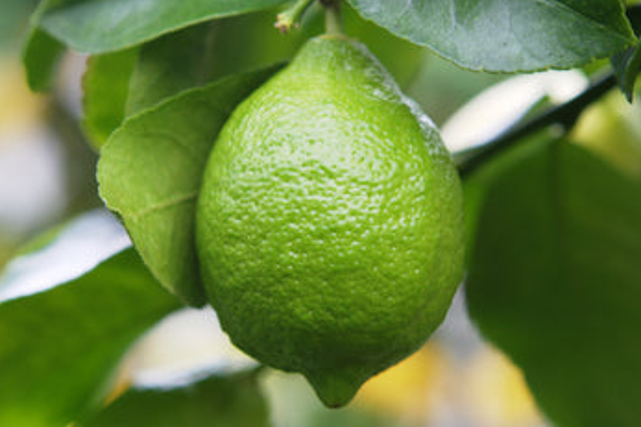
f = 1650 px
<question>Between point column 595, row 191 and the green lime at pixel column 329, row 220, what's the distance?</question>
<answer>14.9 centimeters</answer>
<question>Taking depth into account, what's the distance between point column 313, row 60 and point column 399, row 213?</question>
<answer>4.4 centimeters</answer>
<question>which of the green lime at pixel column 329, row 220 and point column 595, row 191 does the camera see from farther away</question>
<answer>point column 595, row 191</answer>
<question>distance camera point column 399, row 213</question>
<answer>35.3 centimeters</answer>
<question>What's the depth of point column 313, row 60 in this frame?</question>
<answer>37.2 centimeters</answer>
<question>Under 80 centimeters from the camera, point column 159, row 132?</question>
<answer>yep</answer>
